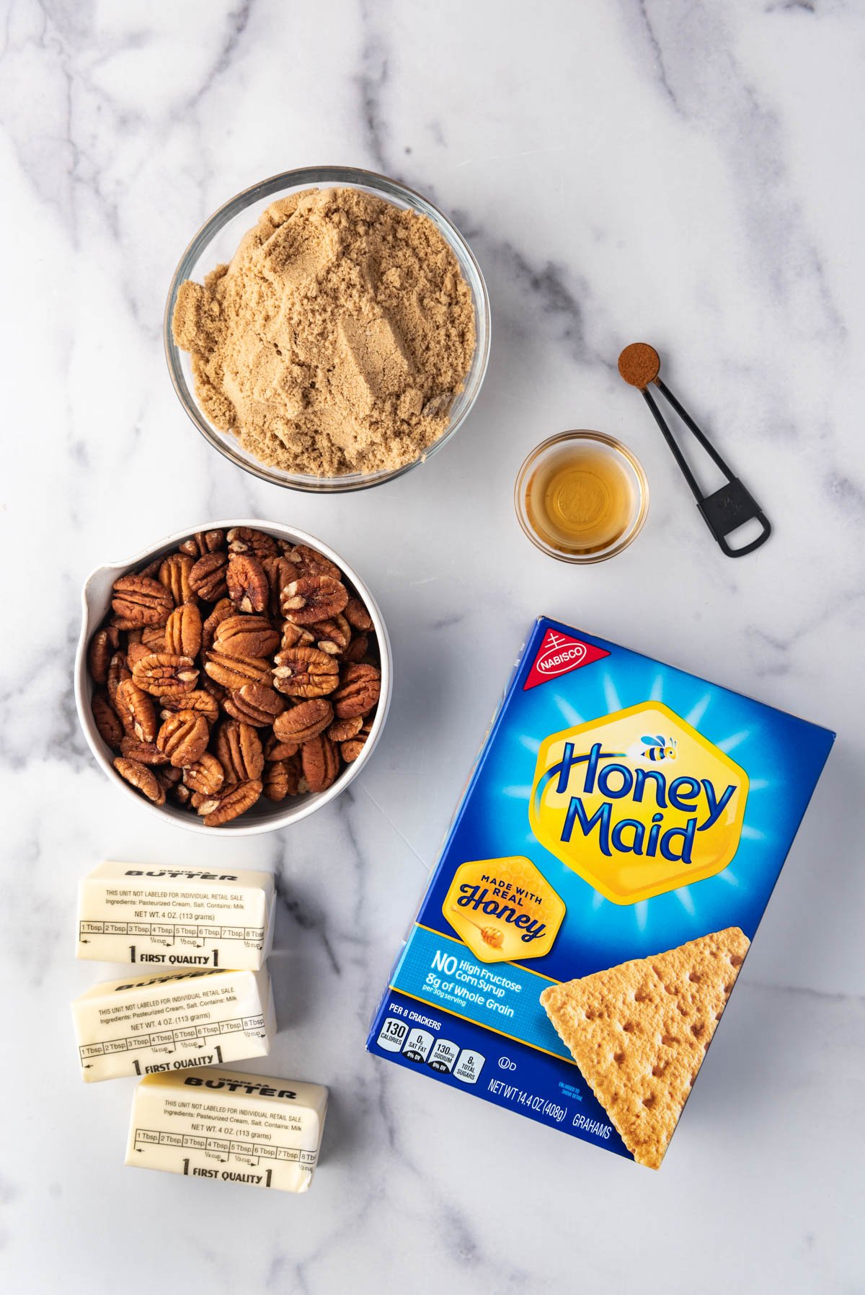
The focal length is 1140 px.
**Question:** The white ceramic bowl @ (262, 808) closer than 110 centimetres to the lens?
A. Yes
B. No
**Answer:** A.

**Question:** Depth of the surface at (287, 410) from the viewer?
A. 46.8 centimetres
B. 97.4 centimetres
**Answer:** A.

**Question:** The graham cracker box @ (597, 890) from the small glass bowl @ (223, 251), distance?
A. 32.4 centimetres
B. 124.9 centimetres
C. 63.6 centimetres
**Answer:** A.

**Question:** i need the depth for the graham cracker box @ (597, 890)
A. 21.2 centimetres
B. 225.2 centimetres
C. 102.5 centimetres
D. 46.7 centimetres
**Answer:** D.

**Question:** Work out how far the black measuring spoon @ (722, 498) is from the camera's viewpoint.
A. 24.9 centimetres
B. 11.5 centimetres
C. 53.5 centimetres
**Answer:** C.

